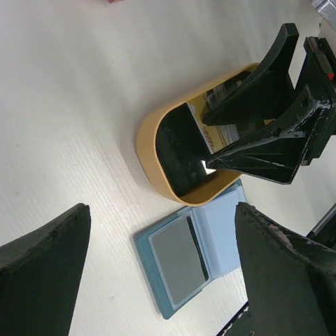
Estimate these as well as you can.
Operator: What depth would a depth sensor at the camera report for the tray at (147, 137)? Use a full sentence.
Robot: In camera coordinates, the tray at (147, 137) has a depth of 28.1 cm.
Operator: How far left/right must the TCP travel to sit in line with the tray at (147, 137)? Use a full sentence.
Robot: Taken left-right from the claw, the tray at (147, 137) is located 1.4 cm to the left.
